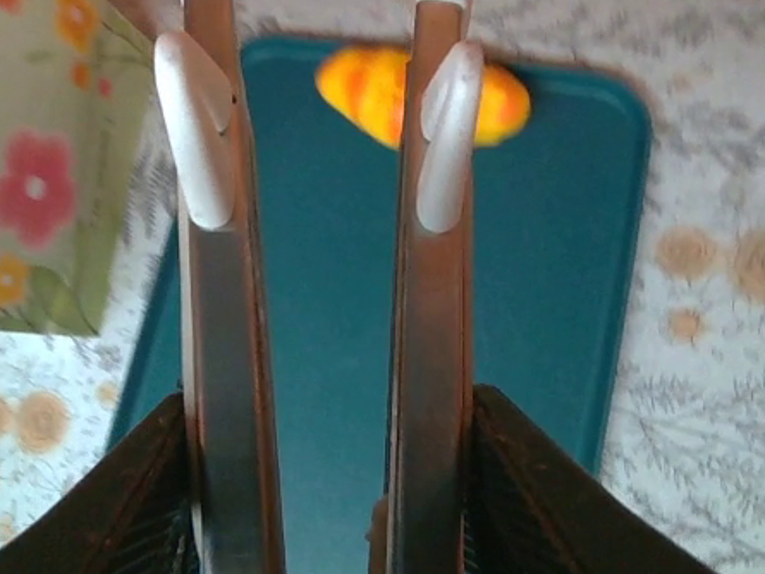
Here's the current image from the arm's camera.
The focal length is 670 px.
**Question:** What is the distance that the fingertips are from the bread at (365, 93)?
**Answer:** Around 30.8 centimetres

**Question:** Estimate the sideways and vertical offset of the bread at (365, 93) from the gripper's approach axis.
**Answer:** Right 2.5 centimetres and down 5.0 centimetres

